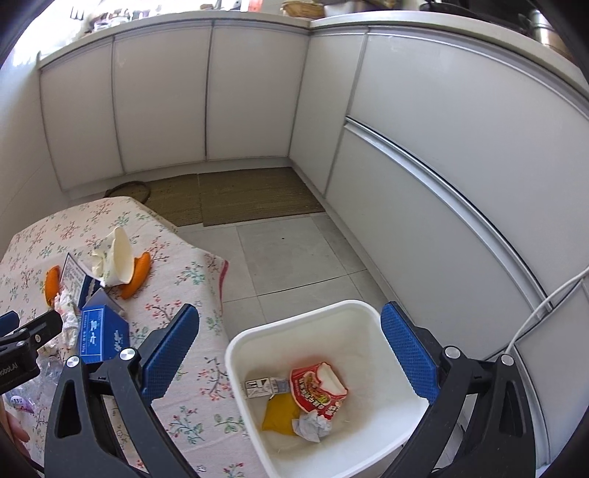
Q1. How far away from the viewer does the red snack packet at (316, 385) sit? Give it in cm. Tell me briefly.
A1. About 37.7 centimetres.

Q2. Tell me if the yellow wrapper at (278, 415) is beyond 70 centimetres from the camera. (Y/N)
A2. N.

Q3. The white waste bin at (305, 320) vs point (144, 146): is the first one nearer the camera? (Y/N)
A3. Y.

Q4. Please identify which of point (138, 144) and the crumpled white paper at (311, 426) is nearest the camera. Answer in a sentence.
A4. The crumpled white paper at (311, 426) is nearer the lens.

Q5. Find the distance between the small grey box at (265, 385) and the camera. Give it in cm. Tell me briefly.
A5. Looks like 34.2 centimetres.

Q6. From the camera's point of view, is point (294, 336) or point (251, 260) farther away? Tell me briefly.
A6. Probably point (251, 260).

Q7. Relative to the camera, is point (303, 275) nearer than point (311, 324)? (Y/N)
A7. N.

